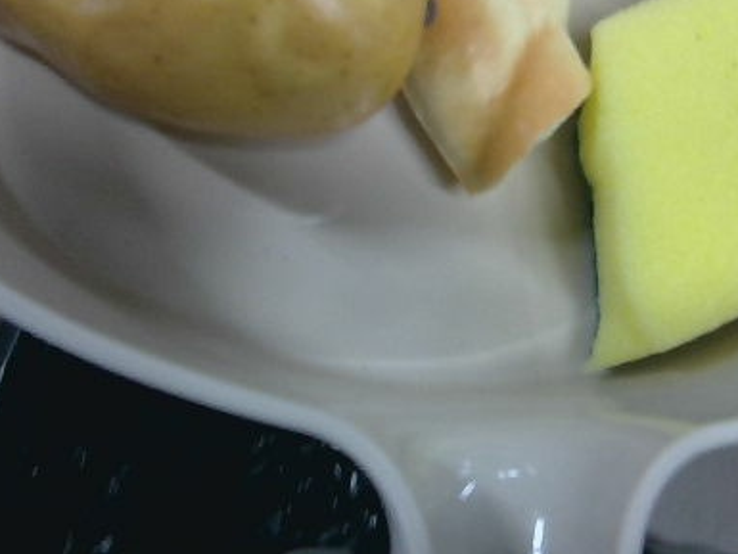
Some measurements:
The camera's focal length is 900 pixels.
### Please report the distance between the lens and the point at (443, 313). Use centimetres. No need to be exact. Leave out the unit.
19

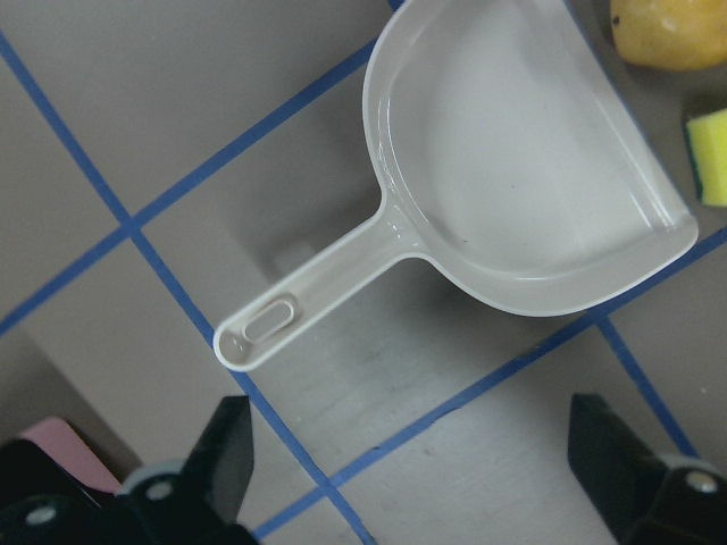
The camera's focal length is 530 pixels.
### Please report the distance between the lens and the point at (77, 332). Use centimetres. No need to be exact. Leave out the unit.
39

